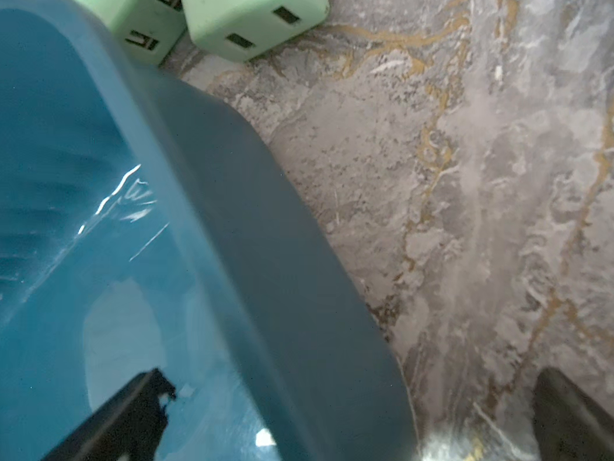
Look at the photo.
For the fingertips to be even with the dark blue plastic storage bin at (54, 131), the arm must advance 5.9 centimeters.
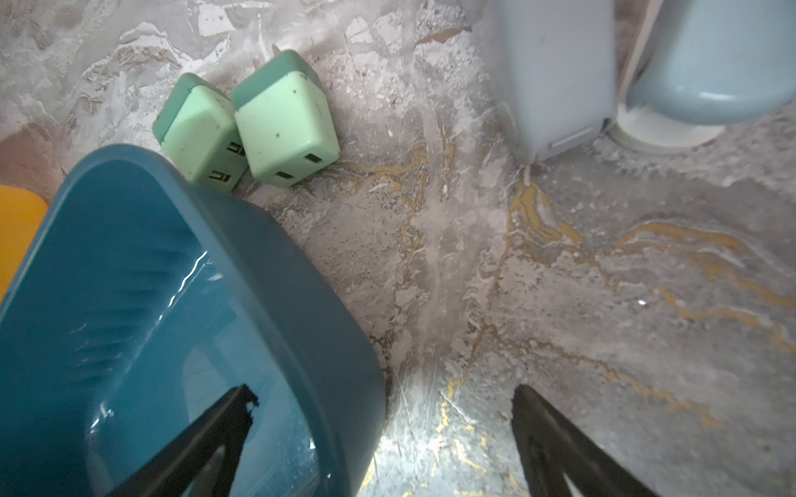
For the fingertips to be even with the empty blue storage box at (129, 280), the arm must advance 6.5 centimeters.
